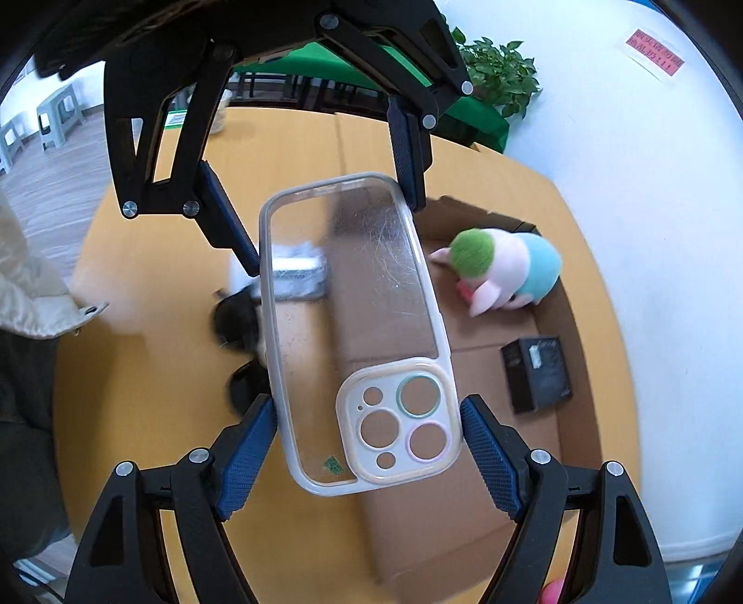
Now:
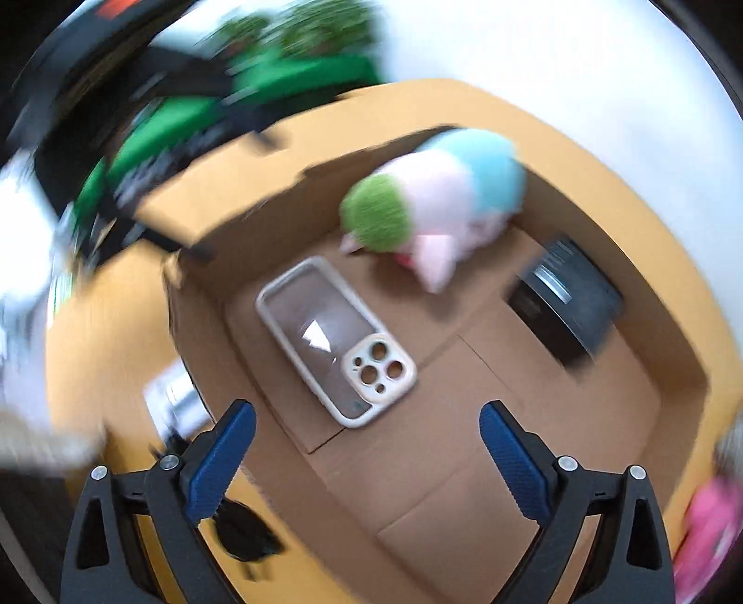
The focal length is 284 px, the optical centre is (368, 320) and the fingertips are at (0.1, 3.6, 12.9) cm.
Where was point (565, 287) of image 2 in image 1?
[540, 362]
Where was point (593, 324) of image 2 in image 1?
[544, 396]
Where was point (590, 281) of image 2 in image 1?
[556, 370]
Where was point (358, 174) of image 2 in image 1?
[471, 219]
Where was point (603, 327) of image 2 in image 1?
[549, 403]
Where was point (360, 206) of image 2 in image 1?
[467, 243]
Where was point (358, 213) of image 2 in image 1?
[463, 245]
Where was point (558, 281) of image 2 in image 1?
[538, 355]
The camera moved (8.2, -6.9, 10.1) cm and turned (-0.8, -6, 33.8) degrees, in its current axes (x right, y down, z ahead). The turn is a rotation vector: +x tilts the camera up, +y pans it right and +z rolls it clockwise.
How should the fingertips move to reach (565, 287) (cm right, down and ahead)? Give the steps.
Match in image 1: (540, 362)
Lens distortion: too large to triangulate
Depth by eye: about 20.0 cm
Right of the camera: about 17.0 cm
Down from the camera: about -2.8 cm
From the fingertips = (right, down, depth) - fingertips = (17.0, -2.8, 20.0) - (0.1, 3.6, 12.9) = (16.9, -6.4, 7.1) cm
Would closing now pinch that exact spot? no
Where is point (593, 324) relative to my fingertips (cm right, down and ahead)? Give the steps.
Match in image 1: (544, 396)
Lens distortion: too large to triangulate
Depth by eye: about 18.5 cm
Right of the camera: about 19.2 cm
Down from the camera: about 0.3 cm
From the fingertips = (right, down, depth) - fingertips = (19.2, 0.3, 18.5) - (0.1, 3.6, 12.9) = (19.1, -3.3, 5.6) cm
Would closing now pinch that exact spot? no
